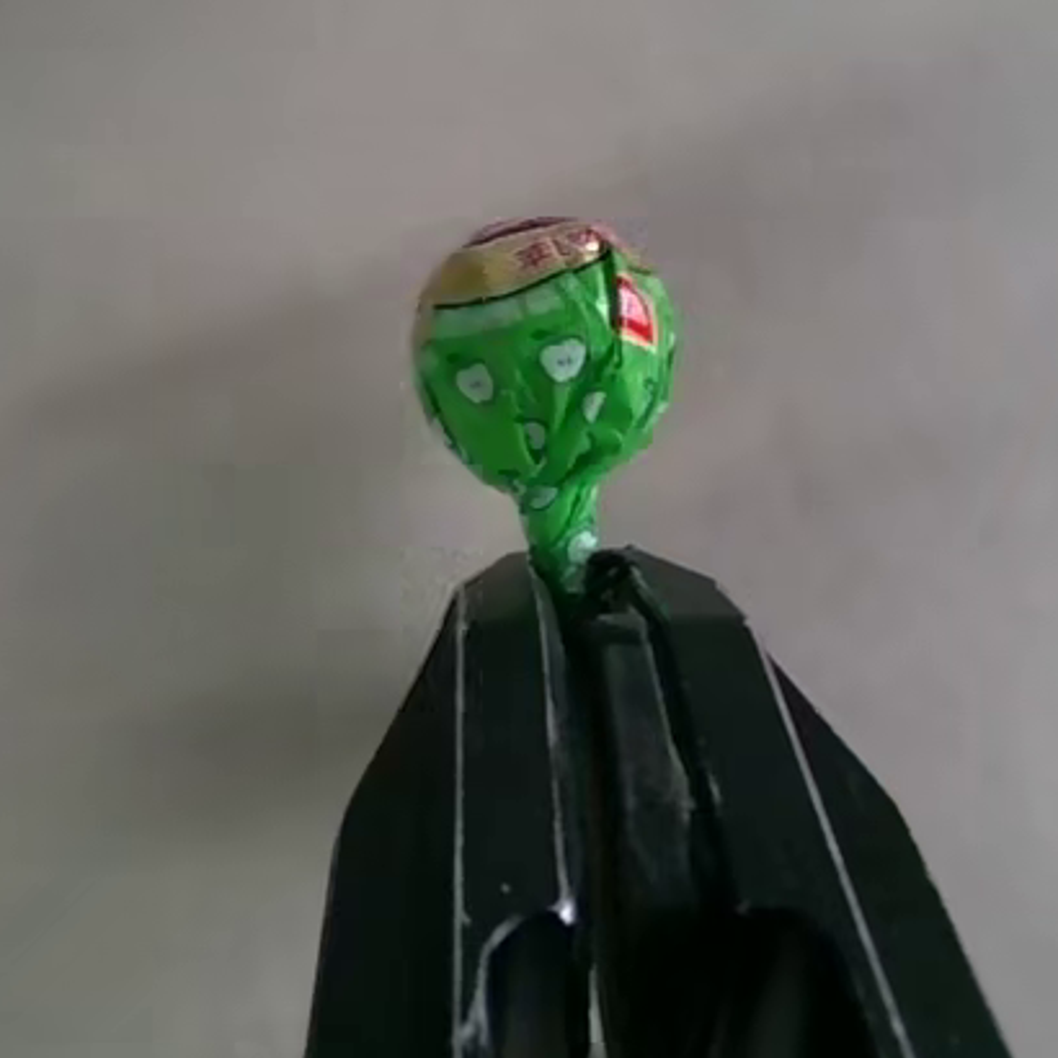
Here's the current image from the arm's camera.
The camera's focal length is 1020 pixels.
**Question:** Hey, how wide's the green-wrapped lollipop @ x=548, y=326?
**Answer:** about 2.3 centimetres

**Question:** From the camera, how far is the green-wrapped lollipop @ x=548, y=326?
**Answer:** about 8.6 centimetres

